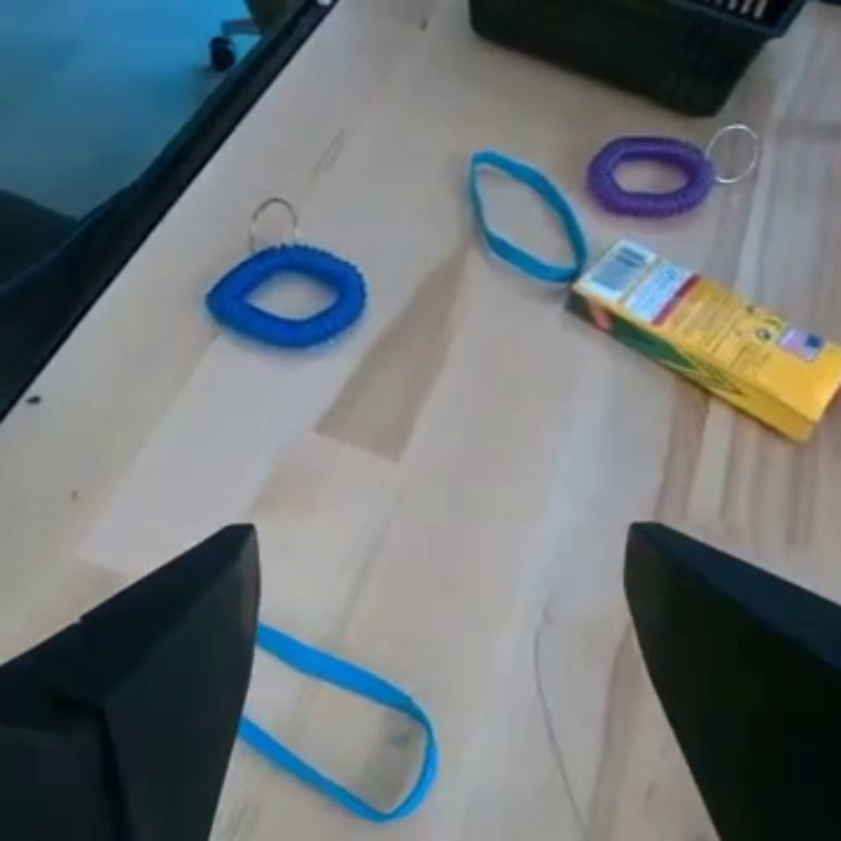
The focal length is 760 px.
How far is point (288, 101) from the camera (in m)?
0.356
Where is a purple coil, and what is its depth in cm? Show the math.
Position in the image: (659, 150)
Opposite edges: (587, 177), (713, 177)
Apparent span = 713 - 587 = 126 px
True span: about 5.4 cm
Depth = focal length * true span / apparent span = 760 * 5.4 / 126 = 32.6 cm
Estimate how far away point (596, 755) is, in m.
0.207
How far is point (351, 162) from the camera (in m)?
0.335
